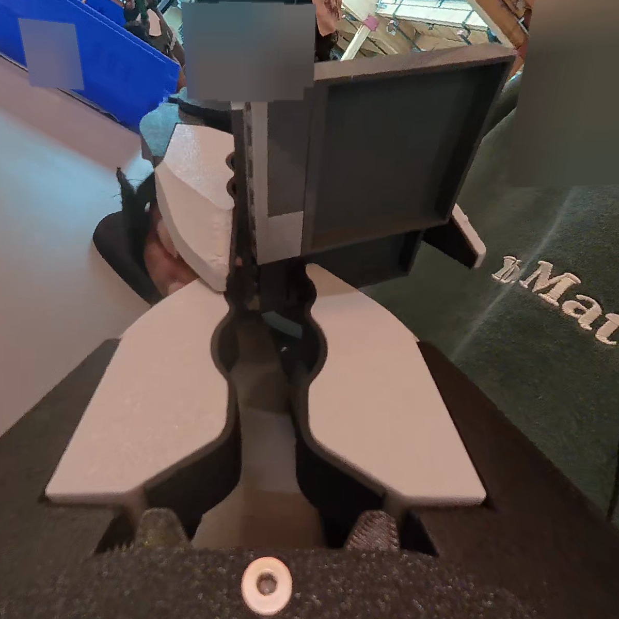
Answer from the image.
Input: i need the depth for pixel (69, 119)
A) 0.464 meters
B) 0.983 meters
C) 2.082 meters
D) 4.410 meters
Output: A
Input: i need the depth for pixel (438, 498)
A) 0.297 meters
B) 0.031 meters
C) 0.140 meters
D) 0.066 meters
Output: D
Input: i need the depth for pixel (298, 197)
A) 0.103 meters
B) 0.202 meters
Output: A
Input: i need the depth for pixel (494, 383)
A) 0.669 meters
B) 0.206 meters
C) 1.203 meters
D) 0.372 meters
Output: B
Input: i need the depth for pixel (102, 96)
A) 0.569 meters
B) 1.231 meters
C) 2.662 meters
Output: A
Input: i need the depth for pixel (490, 63)
A) 0.095 meters
B) 0.134 meters
Output: A
Input: From the camera, how far is pixel (98, 255)?
A) 0.165 meters
B) 0.283 meters
Output: B
